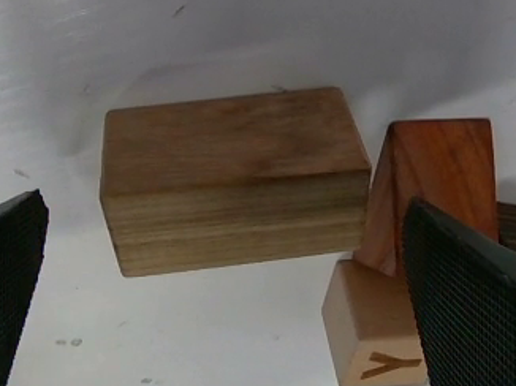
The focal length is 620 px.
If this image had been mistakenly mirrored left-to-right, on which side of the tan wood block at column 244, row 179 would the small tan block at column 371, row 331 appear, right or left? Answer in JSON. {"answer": "left"}
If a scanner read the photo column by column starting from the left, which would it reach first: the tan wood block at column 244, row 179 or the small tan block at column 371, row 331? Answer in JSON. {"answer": "the tan wood block"}
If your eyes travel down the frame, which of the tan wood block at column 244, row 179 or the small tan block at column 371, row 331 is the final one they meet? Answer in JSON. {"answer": "the small tan block"}
